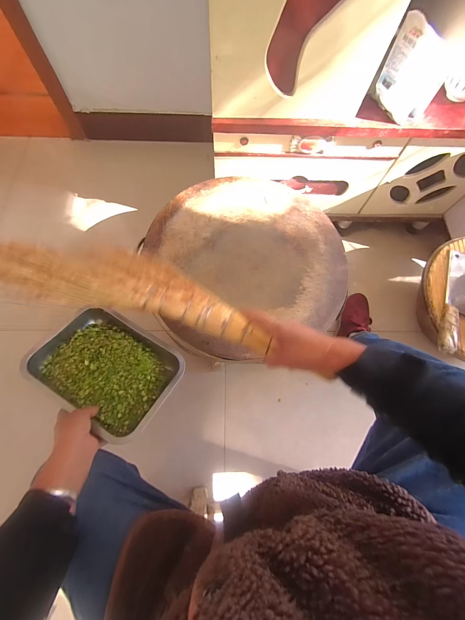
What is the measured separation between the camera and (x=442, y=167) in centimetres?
70.7

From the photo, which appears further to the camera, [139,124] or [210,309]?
[139,124]

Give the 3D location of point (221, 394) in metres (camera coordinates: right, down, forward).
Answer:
(-0.031, 0.238, 0.799)

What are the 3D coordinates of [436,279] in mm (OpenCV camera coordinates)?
(547, -85, 714)

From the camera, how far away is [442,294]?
0.70 metres

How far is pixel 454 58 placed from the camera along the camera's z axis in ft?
1.55

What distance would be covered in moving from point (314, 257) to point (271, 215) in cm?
15.5

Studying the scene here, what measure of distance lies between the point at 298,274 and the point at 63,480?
1.766 ft

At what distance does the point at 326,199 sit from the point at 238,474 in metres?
0.82

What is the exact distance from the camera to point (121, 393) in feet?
1.66

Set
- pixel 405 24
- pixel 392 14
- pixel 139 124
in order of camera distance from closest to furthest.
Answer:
1. pixel 392 14
2. pixel 405 24
3. pixel 139 124

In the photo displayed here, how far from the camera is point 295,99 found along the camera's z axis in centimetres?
52.5

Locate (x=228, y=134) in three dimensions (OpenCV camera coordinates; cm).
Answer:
(-0.9, -40.7, 59.7)

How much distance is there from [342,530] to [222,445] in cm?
58.9

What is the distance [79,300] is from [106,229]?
75.2 centimetres

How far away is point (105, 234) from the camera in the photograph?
3.306 ft

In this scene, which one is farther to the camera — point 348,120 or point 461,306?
point 461,306

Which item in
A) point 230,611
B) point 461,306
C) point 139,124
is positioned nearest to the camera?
point 230,611

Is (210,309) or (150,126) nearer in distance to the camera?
(210,309)

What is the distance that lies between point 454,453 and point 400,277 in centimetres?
82.4

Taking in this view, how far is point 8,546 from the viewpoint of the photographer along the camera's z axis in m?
0.29

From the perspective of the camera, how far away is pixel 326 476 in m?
0.43

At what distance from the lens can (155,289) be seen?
39.6 cm
